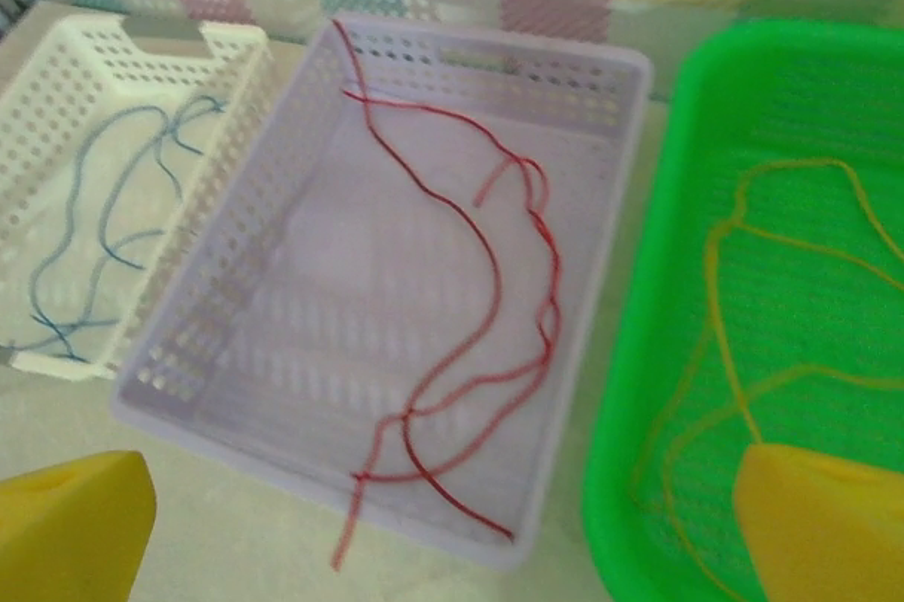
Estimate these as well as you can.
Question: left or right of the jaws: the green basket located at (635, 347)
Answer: Right, as far as I can tell.

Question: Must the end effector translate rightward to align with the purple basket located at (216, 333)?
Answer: nope

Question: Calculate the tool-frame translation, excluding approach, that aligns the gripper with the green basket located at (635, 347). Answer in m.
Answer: It's 0.099m right and 0.096m down.

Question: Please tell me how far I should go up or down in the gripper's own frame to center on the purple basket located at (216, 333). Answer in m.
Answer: Shift 0.156m down.

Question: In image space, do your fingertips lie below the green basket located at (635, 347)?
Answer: Yep.

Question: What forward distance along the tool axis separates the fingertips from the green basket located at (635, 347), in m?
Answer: 0.176m.

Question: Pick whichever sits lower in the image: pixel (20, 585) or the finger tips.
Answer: In the image, pixel (20, 585) appears lower than the finger tips.

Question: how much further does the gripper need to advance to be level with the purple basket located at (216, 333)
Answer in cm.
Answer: 27.7cm more.

